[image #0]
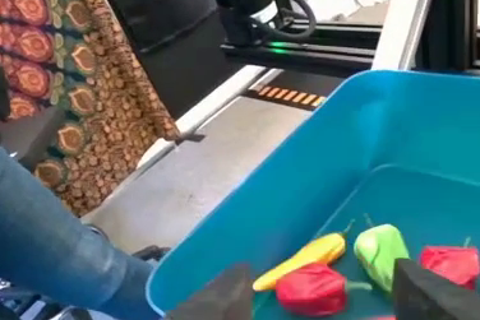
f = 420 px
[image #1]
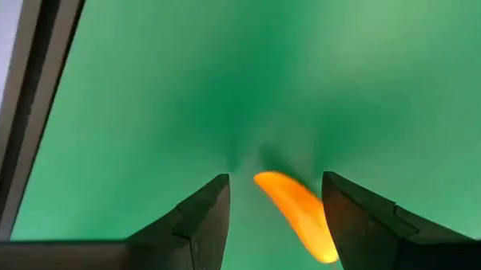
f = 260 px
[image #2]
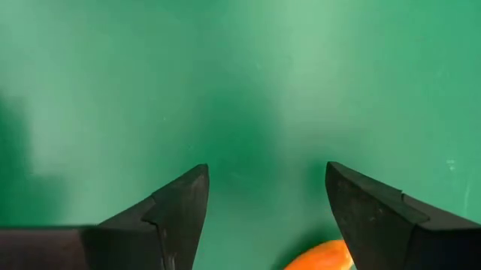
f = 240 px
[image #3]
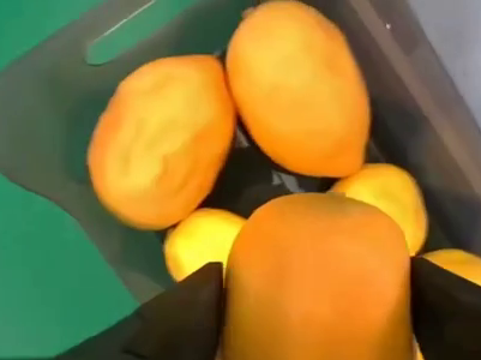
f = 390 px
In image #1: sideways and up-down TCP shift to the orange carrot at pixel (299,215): Right by 12 millimetres, down by 11 millimetres.
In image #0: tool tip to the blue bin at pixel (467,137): 166 millimetres.
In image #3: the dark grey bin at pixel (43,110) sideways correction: Left by 132 millimetres.
